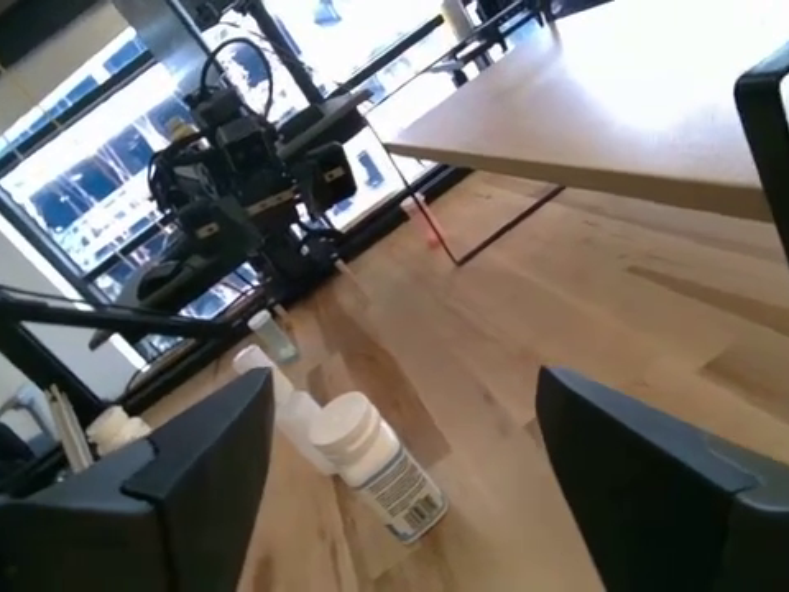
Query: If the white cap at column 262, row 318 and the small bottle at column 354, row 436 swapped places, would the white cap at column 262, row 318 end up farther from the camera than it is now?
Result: No
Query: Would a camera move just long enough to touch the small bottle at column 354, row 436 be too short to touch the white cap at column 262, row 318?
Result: Yes
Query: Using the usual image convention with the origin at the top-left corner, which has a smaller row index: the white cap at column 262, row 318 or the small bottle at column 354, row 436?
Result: The white cap
